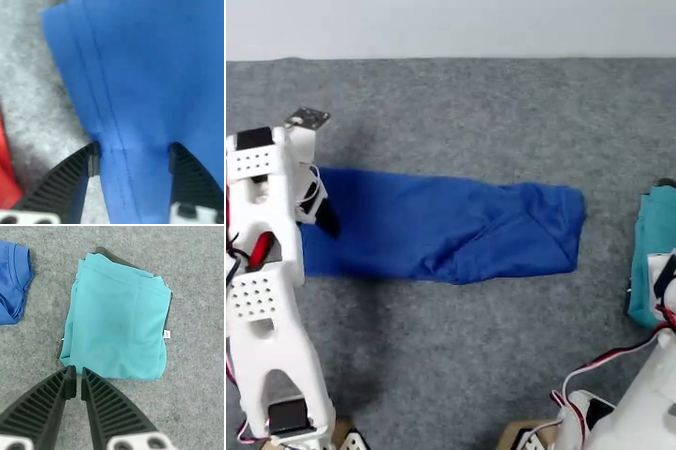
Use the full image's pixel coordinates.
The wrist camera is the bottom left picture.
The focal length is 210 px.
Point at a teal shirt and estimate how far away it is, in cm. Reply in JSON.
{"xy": [118, 324], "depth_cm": 30.3}
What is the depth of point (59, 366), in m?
0.307
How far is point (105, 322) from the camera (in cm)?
29.7
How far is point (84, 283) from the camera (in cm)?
28.2
